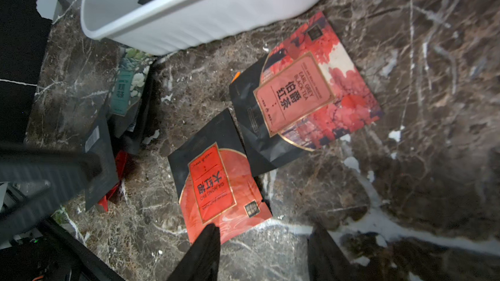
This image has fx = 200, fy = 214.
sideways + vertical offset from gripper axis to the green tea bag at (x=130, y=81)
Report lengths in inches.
Left 5.8 inches, up 1.0 inches.
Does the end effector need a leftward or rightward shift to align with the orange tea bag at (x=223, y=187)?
Left.
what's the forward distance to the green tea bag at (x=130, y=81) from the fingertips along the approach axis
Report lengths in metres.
0.149 metres.
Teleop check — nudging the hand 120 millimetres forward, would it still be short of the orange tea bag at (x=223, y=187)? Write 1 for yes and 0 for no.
0
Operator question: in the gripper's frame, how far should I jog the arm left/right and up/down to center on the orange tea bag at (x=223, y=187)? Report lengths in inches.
Left 1.2 inches, down 1.0 inches.
